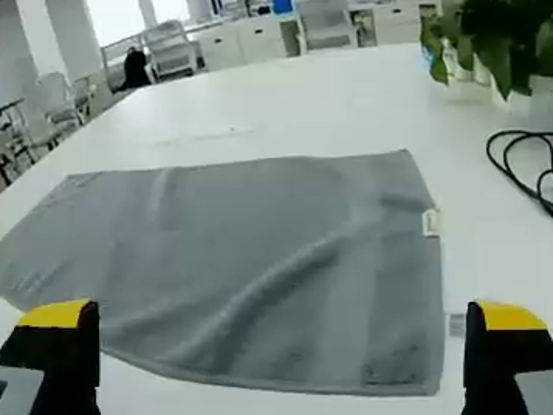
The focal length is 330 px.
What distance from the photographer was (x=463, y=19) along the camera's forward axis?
402 millimetres

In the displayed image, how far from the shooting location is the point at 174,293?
325 millimetres

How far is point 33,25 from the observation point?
3129 mm

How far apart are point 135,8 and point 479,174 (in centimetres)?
689.7

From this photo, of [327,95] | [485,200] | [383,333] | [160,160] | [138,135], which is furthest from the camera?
[138,135]

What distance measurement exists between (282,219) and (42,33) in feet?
15.999

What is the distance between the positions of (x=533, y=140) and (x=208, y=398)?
529 mm

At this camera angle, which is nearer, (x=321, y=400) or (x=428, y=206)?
(x=321, y=400)

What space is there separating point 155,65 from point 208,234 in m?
2.979

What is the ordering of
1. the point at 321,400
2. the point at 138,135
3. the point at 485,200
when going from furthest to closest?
1. the point at 138,135
2. the point at 485,200
3. the point at 321,400

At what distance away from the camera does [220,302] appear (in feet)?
1.006

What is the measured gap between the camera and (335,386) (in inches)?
8.58

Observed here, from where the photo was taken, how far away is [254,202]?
16.89 inches

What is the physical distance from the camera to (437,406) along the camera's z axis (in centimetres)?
18.1

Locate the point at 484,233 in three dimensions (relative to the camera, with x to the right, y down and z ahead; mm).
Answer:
(214, 34, 291)

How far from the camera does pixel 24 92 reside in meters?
3.689

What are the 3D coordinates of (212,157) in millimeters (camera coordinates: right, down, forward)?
(-111, -87, 563)

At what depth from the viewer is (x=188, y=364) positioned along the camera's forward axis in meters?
0.256

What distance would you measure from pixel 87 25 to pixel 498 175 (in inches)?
206.12

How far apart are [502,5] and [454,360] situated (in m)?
0.450

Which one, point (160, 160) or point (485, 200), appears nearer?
point (485, 200)

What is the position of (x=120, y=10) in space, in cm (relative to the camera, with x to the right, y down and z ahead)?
(-298.0, -361.0, 483.0)
